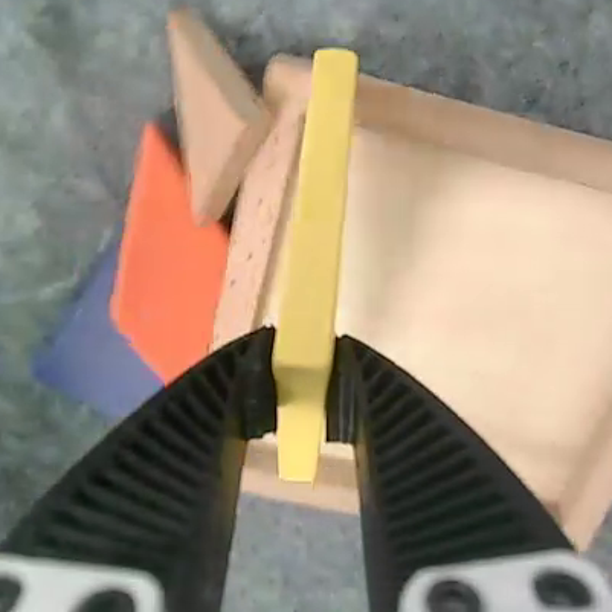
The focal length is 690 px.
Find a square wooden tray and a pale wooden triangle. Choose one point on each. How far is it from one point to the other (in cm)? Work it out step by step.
Square wooden tray: pixel (519, 147), depth ≈ 16.5 cm
Pale wooden triangle: pixel (212, 109), depth ≈ 16.1 cm
Offset across the image ≈ 7.3 cm
Depth offset = 16.5 - 16.1 = 0.4 cm
Distance = √(offset across the image² + depth offset²) = √(7.3² + 0.4²) = 7.3 cm
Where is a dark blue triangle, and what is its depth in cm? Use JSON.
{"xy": [92, 347], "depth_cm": 18.9}
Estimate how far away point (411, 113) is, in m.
0.162
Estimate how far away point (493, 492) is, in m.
0.090
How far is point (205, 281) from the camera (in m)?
0.183
